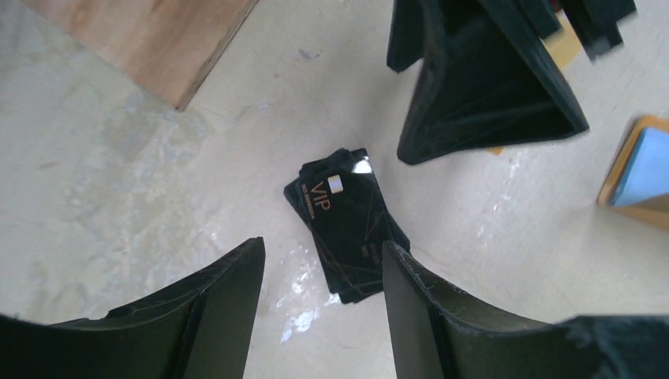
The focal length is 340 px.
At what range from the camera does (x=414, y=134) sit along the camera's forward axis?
0.15 metres

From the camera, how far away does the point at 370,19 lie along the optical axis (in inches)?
10.64

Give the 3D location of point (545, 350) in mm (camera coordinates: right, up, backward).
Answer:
(24, -18, -39)

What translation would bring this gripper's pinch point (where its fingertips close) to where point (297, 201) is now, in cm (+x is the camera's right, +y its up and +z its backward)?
(-2.3, 1.8, -9.6)

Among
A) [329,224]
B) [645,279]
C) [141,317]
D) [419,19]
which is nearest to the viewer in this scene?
[141,317]

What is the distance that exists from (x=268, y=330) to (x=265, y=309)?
0.056ft

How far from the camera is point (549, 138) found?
0.13 meters

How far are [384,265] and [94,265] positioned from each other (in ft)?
0.89

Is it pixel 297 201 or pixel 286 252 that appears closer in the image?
pixel 297 201

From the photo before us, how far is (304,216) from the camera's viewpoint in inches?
9.62

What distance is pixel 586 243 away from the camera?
0.859 ft

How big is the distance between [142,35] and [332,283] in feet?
0.80

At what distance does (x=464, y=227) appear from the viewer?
267mm

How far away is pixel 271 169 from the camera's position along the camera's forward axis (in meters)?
0.28

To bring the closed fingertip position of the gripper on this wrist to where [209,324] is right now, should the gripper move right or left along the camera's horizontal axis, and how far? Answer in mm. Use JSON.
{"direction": "left", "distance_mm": 25}

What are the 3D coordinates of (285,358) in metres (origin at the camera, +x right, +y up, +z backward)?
(-0.045, -0.135, -0.276)

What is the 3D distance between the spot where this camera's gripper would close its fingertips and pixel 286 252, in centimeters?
13.4

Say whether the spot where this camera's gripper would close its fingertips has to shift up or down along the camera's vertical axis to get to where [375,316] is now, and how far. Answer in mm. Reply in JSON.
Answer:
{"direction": "down", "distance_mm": 75}

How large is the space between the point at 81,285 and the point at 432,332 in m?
0.33

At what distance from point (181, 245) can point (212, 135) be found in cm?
9.5

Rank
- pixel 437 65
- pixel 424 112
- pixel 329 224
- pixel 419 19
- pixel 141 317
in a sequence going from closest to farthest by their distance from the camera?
pixel 141 317 < pixel 437 65 < pixel 424 112 < pixel 419 19 < pixel 329 224

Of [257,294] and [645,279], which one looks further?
[645,279]

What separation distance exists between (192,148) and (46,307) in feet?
0.61

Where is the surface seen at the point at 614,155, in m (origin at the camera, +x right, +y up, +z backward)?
(0.213, 0.028, -0.260)

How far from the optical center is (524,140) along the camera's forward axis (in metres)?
0.14

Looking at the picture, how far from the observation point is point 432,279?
0.321 feet

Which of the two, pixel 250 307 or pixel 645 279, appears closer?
pixel 250 307
